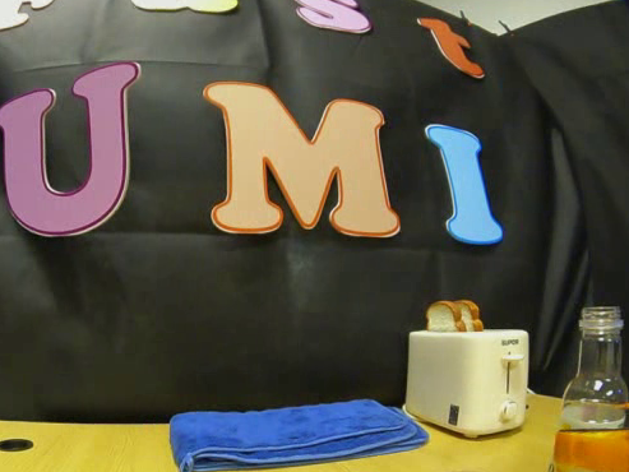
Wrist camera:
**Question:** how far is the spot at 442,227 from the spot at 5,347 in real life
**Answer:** around 0.831 m

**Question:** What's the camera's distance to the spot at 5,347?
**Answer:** around 0.494 m

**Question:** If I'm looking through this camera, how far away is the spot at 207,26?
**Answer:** around 0.757 m

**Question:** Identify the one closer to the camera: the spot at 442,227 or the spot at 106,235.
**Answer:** the spot at 106,235

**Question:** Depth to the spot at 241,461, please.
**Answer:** around 0.398 m

